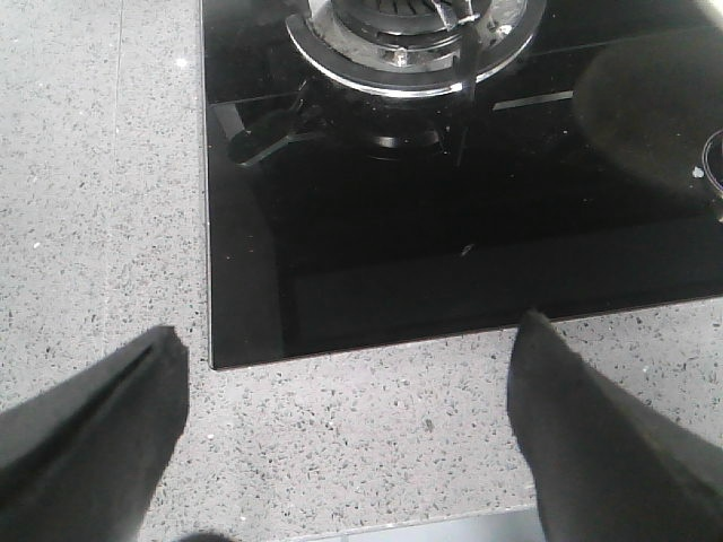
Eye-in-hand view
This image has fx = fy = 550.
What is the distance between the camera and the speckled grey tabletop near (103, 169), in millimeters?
359 mm
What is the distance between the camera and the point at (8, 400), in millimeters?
302 mm
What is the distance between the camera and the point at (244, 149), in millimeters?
355 mm
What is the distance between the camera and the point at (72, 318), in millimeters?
318 mm
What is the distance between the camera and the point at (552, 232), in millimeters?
315 mm
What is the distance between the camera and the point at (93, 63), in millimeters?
397 mm
